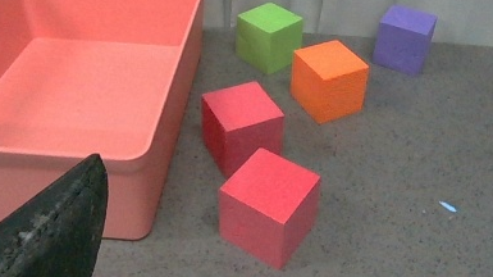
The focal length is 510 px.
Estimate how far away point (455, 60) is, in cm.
69.9
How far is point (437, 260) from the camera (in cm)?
42.4
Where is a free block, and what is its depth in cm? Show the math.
Pixel: (268, 200)
Opposite edges: (242, 249), (293, 161)
Size in pixels = sqrt((293 - 242)**2 + (249 - 161)**2) = 102 px
True size ~ 8.2 cm
Distance = focal length * true size / size in pixels = 510 * 8.2 / 102 = 41.0 cm
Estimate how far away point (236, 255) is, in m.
0.417
